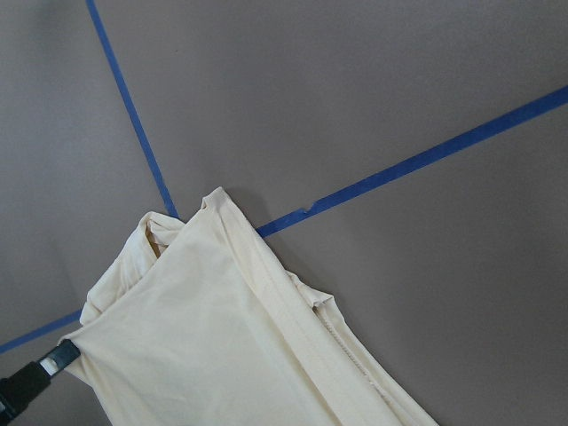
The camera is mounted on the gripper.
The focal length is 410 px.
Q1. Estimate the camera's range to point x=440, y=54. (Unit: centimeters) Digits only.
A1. 28

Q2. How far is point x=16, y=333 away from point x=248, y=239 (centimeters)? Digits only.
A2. 37

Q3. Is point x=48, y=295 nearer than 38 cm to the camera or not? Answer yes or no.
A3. No

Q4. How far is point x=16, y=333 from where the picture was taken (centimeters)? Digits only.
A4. 52

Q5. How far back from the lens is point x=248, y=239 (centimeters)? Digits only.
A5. 35

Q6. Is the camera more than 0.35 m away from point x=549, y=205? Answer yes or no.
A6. No

